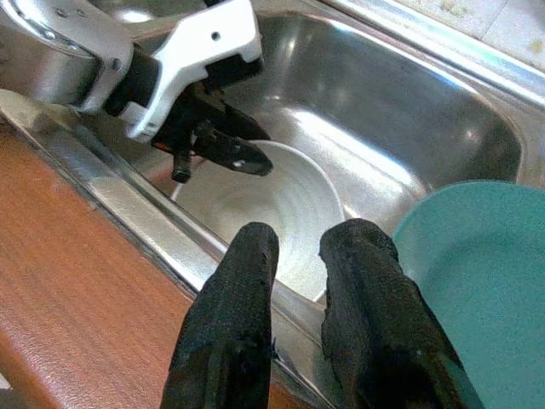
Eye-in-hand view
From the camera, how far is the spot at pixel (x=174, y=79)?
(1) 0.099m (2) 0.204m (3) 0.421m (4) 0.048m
2
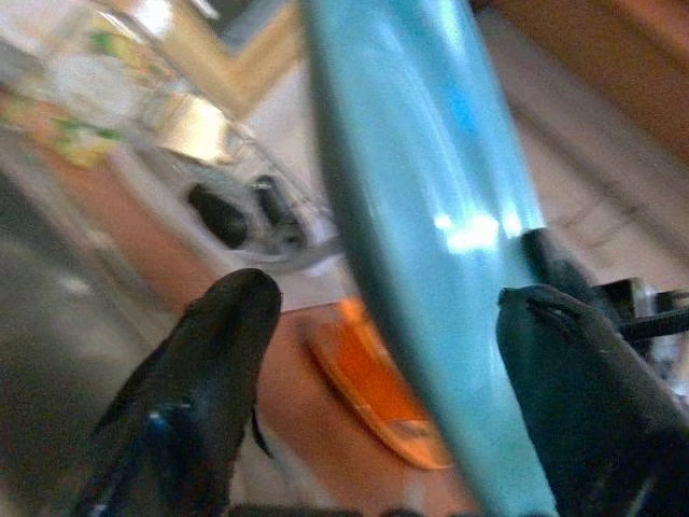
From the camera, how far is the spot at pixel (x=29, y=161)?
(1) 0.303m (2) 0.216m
1
